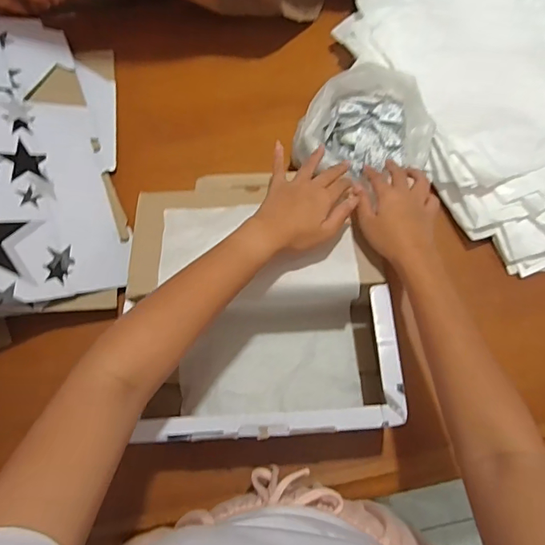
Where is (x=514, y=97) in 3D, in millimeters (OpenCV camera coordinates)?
(330, -239, 646)

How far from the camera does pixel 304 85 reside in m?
0.722

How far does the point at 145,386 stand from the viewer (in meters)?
0.359

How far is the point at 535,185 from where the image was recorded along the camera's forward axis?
0.601 meters

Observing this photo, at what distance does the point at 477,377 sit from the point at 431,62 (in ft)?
1.569

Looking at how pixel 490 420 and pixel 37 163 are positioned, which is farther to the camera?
pixel 37 163

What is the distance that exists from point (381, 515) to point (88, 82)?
0.671m

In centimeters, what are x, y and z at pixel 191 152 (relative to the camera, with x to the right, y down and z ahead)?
(-11.8, -17.4, 68.9)

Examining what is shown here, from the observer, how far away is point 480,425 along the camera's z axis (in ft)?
1.235

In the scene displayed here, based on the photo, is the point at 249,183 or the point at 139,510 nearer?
the point at 139,510

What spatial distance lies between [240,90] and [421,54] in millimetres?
267

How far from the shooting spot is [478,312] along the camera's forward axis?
621 millimetres

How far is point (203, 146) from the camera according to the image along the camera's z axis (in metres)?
0.693

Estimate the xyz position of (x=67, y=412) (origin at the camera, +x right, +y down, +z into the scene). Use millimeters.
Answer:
(-135, 92, 311)

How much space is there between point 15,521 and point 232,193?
0.414m

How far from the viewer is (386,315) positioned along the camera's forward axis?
498mm

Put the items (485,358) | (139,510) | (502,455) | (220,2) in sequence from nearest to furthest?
(502,455) < (485,358) < (139,510) < (220,2)

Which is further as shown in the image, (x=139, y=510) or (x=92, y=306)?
(x=92, y=306)

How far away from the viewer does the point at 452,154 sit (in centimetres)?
61.6

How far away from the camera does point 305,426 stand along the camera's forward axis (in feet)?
1.509

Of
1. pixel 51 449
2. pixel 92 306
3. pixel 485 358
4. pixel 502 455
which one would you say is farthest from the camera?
pixel 92 306

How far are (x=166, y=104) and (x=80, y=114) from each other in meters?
0.123

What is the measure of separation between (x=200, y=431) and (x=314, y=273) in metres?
0.197
